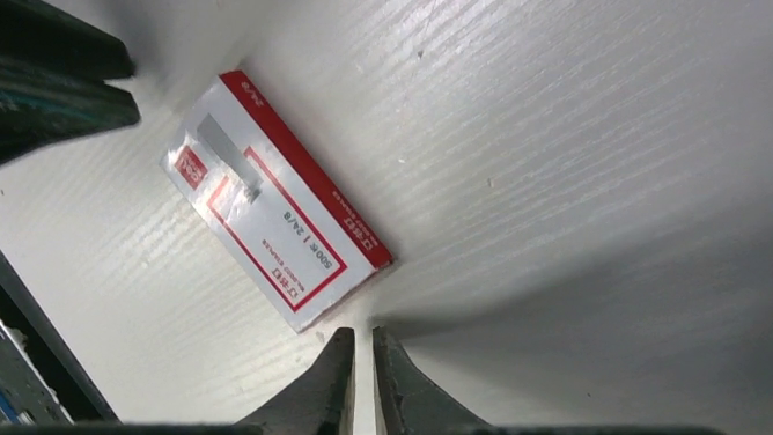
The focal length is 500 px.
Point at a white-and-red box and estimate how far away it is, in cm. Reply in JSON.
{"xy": [282, 219], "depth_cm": 14.0}
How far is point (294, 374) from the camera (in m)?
0.179
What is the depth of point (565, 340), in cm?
12.8
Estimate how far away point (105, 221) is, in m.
0.194
